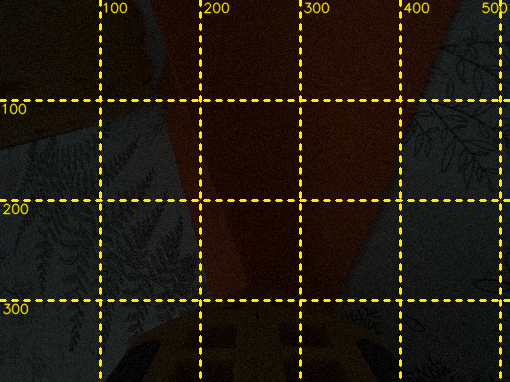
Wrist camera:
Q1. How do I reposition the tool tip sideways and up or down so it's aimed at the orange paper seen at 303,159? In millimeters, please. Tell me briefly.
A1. 14 mm right and 37 mm up, roughly.

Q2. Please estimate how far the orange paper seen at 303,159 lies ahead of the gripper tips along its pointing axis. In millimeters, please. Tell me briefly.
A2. Approx. 24 mm.

